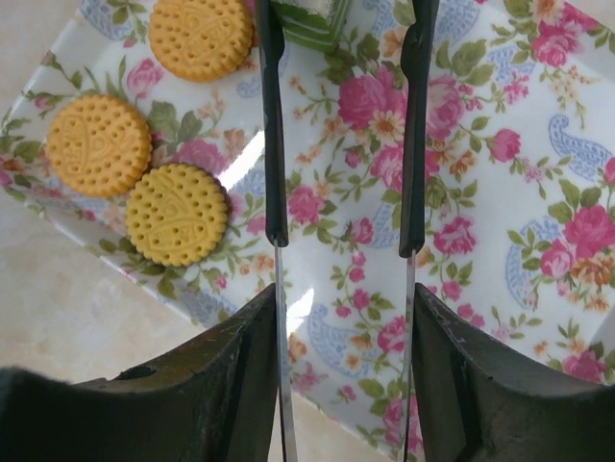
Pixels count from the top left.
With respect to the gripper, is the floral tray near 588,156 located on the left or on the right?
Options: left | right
right
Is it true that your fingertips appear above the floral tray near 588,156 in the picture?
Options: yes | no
no
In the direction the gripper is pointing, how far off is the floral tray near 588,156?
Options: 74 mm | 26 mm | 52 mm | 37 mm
74 mm
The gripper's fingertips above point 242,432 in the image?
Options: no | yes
yes
